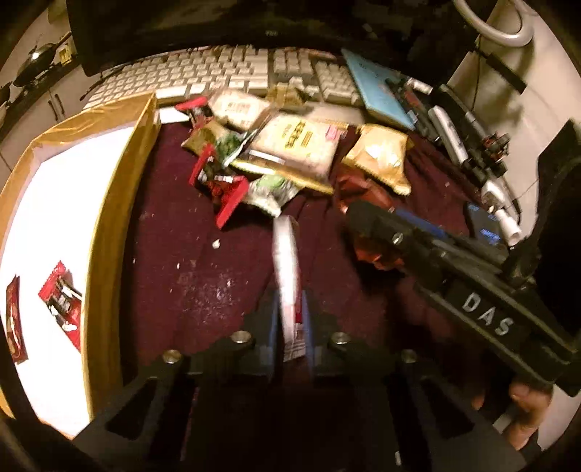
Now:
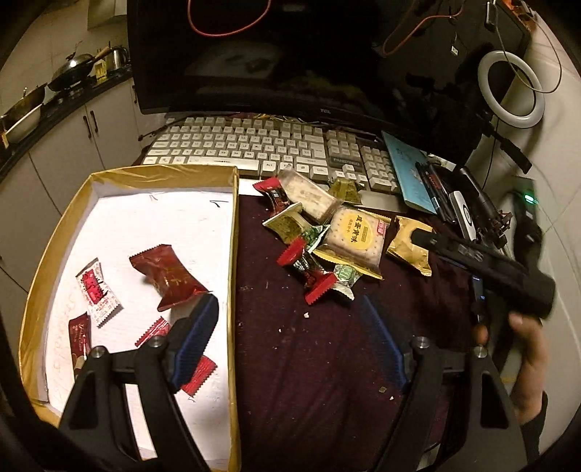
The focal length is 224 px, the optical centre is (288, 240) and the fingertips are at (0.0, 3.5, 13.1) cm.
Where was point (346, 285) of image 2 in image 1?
[267, 197]
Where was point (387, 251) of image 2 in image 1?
[342, 161]
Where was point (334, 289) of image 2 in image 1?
[251, 203]
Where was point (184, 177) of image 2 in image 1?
[108, 117]
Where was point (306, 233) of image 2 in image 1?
[221, 141]
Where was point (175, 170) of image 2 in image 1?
[99, 113]
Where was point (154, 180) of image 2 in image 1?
[83, 129]
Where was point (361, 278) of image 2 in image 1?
[301, 193]
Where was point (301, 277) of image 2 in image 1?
[209, 193]
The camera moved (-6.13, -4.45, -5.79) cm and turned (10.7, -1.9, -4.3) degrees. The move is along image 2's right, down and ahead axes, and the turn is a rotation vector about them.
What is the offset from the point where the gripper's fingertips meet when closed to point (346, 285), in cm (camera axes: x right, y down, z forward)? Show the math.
Match in image 1: (267, 197)
Lens distortion: small
With the camera's turn undone = (267, 197) rotated by (-10.7, 1.9, 4.3) degrees = (276, 238)
Disparity in x = 276 − 346 = -70 px
Pixels from centre = 276 − 288 = -12 px
Depth = (focal length × move right − pixels from centre × move ahead) / disparity = (224 × (-6.13) − (-12) × (-5.79)) / (-70) = (-1373.12 − 69.48) / (-70) = -1442.6 / (-70) = 20.6 cm
Right of the camera ≈ 5.5 cm
Down from the camera ≈ 4.4 cm
From the fingertips = (right, down, depth) − fingertips = (5.5, 4.4, 20.6) − (0.0, 3.5, 13.1) = (5.5, 0.9, 7.5) cm
If I closed now, would that point be between the fingertips? no
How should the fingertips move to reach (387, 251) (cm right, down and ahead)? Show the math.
Match in image 1: (342, 161)
Lens distortion: too large to triangulate
Depth ≈ 25.4 cm
Right of the camera ≈ 12.0 cm
Down from the camera ≈ 1.4 cm
From the fingertips = (right, down, depth) − fingertips = (12.0, 1.4, 25.4) − (0.0, 3.5, 13.1) = (12.0, -2.1, 12.3) cm
If I closed now, would that point be between the fingertips? no
